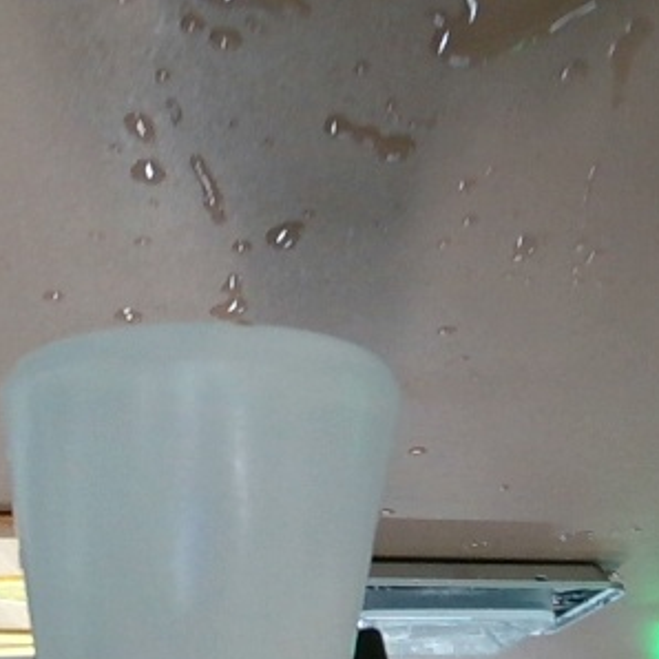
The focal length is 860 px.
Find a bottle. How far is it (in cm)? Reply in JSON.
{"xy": [202, 529], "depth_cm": 12.0}
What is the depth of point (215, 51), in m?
0.21
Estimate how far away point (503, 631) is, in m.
0.61
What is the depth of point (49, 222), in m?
0.26
